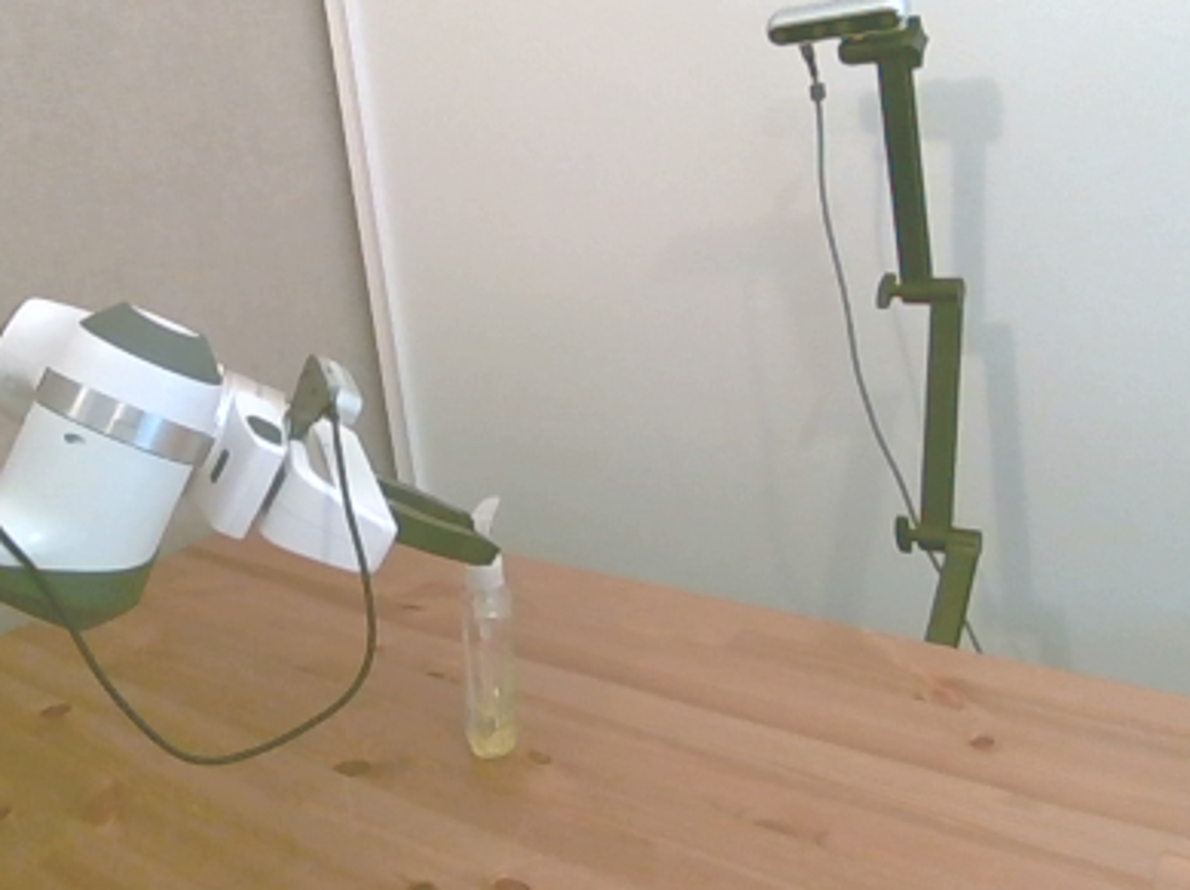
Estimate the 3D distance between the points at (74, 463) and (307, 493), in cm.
13.9
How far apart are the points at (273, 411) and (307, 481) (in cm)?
7.0
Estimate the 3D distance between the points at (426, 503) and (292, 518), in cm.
15.0
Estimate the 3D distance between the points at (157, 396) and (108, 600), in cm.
11.5
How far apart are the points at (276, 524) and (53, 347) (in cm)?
16.5
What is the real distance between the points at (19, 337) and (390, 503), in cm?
25.6
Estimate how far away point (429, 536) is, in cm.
81.7
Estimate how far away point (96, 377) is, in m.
0.64
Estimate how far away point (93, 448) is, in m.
0.64
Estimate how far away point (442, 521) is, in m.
0.82
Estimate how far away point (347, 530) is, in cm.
72.2
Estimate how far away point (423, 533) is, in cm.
81.5
